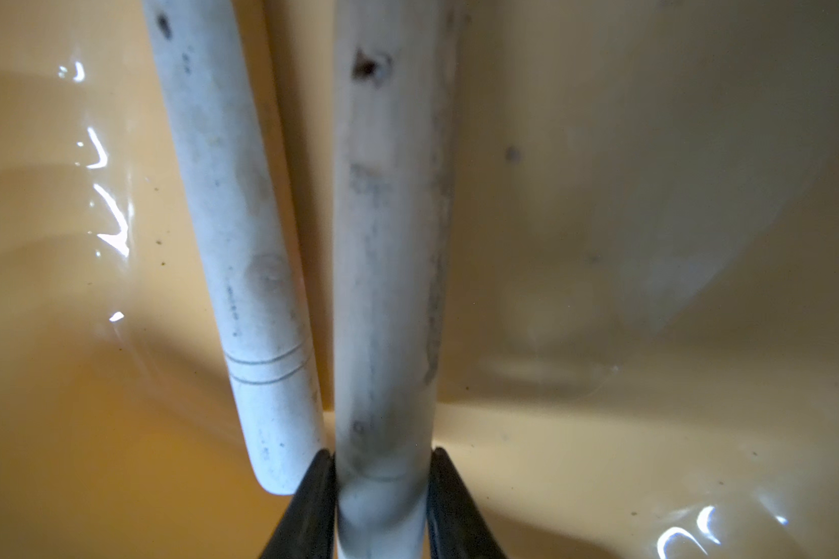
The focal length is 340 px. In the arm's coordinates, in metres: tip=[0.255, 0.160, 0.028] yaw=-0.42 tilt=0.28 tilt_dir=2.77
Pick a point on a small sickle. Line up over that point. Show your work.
Small sickle: at (384, 236)
Going straight down, the gripper lands at: (376, 467)
Offset right in the picture ≈ 0.003 m
Offset up in the picture ≈ 0.067 m
Picture right, in the arm's axes = (cos(yaw), sin(yaw)) = (cos(-0.42), sin(-0.42)) = (0.913, -0.408)
Picture up, in the arm's axes = (-sin(yaw), cos(yaw)) = (0.408, 0.913)
Move = offset right * picture right + offset up * picture up = 0.003 * (0.913, -0.408) + 0.067 * (0.408, 0.913) = (0.030, 0.060) m
New position = tip + move = (0.255, 0.160) + (0.030, 0.060) = (0.285, 0.220) m
Distance to move = sqrt(0.030^2 + 0.060^2) = 0.067 m
Lined up before the move (within 0.02 m)? 0.067 >= 0.02, so no
